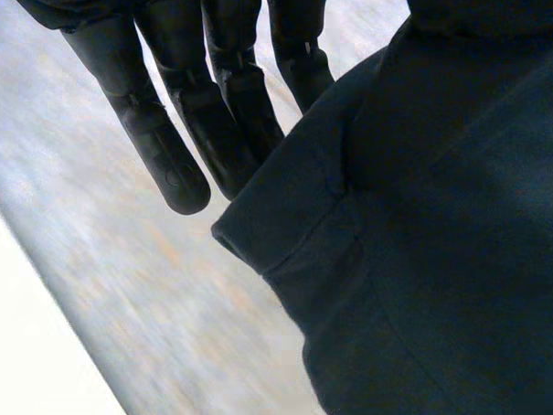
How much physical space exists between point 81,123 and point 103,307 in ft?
1.20

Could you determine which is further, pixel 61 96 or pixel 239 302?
pixel 61 96

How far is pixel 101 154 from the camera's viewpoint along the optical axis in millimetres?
703

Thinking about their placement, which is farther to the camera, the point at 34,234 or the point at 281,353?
the point at 34,234

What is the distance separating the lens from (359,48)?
0.65 meters

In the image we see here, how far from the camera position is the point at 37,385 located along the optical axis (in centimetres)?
55.9

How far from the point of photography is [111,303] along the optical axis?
648mm

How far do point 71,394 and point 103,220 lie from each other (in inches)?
11.62

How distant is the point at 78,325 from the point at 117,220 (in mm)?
200

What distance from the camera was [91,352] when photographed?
2.083ft

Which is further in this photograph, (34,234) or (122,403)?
(34,234)

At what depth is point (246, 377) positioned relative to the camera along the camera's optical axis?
0.58 metres

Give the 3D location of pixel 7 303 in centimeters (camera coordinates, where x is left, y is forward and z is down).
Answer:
(45.3, 60.7, 16.1)

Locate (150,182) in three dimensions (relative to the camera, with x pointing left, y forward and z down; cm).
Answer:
(23.7, 67.7, -4.7)

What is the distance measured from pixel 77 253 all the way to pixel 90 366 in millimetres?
203

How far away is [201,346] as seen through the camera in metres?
0.60

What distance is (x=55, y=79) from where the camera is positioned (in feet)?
2.46
